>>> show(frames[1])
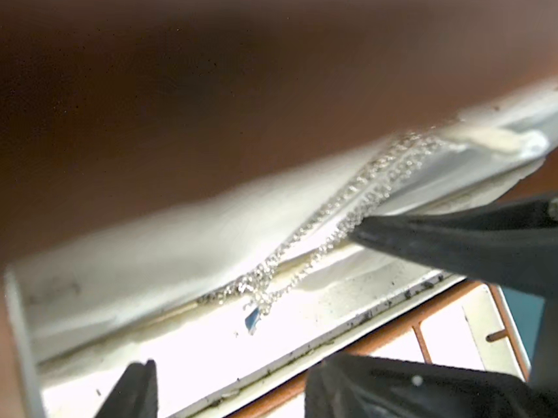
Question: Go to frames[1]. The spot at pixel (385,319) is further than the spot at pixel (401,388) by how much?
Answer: Relative to the camera, the spot at pixel (385,319) is deeper than the spot at pixel (401,388) by 8.2 cm.

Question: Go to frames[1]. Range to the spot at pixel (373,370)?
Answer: The scene depth at the spot at pixel (373,370) is 13.1 cm.

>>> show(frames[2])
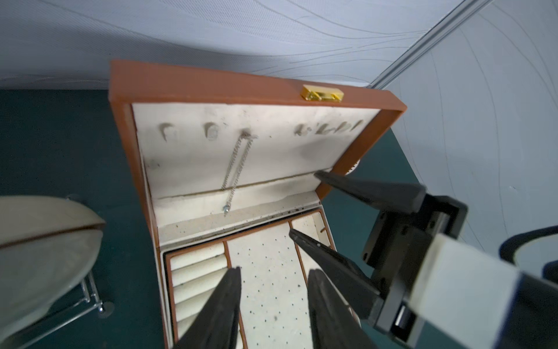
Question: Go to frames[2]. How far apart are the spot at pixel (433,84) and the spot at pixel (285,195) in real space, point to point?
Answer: Between the spot at pixel (433,84) and the spot at pixel (285,195), the distance is 54.2 cm.

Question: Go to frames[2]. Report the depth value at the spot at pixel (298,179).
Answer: Looking through the camera, the spot at pixel (298,179) is about 25.4 cm away.

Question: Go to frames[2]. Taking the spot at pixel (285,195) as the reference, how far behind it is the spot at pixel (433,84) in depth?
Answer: The difference in camera distance, the spot at pixel (433,84) minus the spot at pixel (285,195), is 24.9 cm.

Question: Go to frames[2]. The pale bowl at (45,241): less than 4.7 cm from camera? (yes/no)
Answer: No.

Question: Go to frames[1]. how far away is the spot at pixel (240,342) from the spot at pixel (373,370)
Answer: A string stretched from the spot at pixel (373,370) to the spot at pixel (240,342) would measure 6.2 cm.

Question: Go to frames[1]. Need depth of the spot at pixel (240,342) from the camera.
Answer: The distance between the lens and the spot at pixel (240,342) is 17.6 cm.

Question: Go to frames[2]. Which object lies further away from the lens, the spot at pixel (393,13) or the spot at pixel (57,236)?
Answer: Measured from the camera, the farther of the spot at pixel (393,13) and the spot at pixel (57,236) is the spot at pixel (393,13).

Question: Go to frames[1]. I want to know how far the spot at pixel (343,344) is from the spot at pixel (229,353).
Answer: The spot at pixel (343,344) and the spot at pixel (229,353) sit about 5.0 cm from each other.

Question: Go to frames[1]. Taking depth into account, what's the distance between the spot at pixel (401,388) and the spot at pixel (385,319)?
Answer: A straight line from the spot at pixel (401,388) to the spot at pixel (385,319) would be 8.3 cm long.

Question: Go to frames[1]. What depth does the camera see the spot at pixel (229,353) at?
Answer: The spot at pixel (229,353) sits 17.4 cm from the camera.

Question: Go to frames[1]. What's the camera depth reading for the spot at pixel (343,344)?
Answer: From where the picture was taken, the spot at pixel (343,344) is about 19.5 cm away.

